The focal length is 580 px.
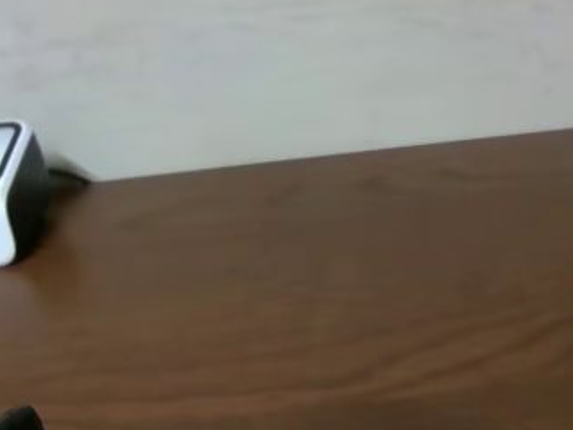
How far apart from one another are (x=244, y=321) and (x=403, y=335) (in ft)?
0.34

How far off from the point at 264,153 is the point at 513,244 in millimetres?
276

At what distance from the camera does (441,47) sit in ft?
1.84

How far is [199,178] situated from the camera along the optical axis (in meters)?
0.59

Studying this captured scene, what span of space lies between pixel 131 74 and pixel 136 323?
272mm

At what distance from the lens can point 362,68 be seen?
568 mm

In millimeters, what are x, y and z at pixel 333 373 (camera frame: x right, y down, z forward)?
(28, 92, 331)

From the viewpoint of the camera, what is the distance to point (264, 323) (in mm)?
377

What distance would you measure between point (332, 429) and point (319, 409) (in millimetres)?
16

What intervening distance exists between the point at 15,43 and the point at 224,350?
0.37 meters

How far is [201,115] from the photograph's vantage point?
1.920 feet

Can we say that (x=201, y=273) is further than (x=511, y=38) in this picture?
No

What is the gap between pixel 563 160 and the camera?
53.5 centimetres

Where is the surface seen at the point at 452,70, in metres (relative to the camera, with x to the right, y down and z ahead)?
(0.164, -0.142, 0.570)

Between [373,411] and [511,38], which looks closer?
[373,411]

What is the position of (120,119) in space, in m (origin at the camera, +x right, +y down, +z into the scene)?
(-0.160, -0.093, 0.586)

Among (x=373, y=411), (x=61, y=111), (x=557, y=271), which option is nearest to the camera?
(x=373, y=411)

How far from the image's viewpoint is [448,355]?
1.086 ft

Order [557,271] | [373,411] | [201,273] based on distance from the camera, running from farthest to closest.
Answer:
1. [201,273]
2. [557,271]
3. [373,411]

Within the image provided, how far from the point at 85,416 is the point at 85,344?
63mm

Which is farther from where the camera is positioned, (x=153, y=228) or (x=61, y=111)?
(x=61, y=111)

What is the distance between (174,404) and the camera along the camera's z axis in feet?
1.07

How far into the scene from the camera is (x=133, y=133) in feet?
1.95
